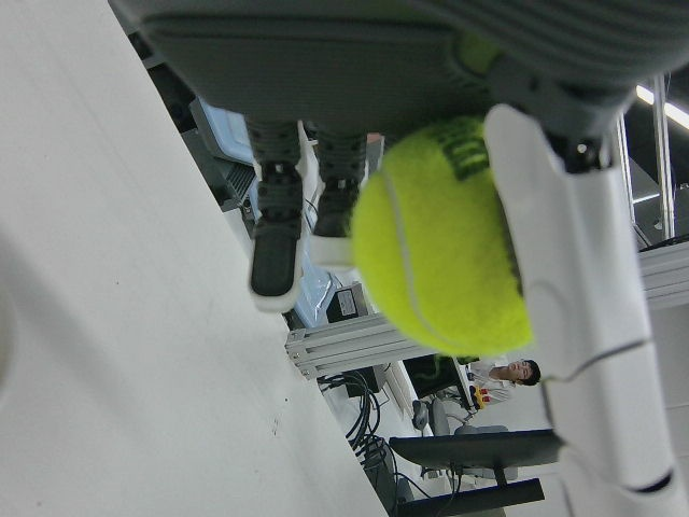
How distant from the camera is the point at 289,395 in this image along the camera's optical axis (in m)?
0.681

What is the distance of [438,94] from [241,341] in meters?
0.536

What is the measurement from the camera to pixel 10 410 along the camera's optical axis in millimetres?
298

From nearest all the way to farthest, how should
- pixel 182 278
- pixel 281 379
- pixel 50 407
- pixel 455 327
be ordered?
pixel 455 327
pixel 50 407
pixel 182 278
pixel 281 379

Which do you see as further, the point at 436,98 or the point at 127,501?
the point at 127,501

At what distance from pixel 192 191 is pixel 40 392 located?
0.294 m

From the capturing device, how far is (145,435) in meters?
0.402

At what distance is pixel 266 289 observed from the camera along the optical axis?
6.74 inches

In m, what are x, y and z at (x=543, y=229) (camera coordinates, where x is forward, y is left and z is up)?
(0.077, -0.030, 0.004)

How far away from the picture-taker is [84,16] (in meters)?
0.463

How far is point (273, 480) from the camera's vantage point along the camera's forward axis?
58.4 centimetres

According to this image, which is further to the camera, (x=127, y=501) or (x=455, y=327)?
(x=127, y=501)

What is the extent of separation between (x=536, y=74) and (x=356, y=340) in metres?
0.653

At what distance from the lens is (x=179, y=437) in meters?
0.440

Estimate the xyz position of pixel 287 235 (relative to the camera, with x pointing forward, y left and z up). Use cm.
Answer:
(17.5, 2.0, 0.7)

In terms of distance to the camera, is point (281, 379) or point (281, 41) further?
point (281, 379)

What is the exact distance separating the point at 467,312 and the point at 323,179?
98 mm

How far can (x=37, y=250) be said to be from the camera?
13.64 inches

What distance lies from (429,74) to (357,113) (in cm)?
1.6

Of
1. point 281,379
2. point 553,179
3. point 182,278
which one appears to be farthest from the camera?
point 281,379

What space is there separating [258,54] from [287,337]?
0.664m

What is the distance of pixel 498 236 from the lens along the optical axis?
0.095 meters

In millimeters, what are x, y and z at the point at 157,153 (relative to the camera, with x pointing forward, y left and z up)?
(518, 196, 107)
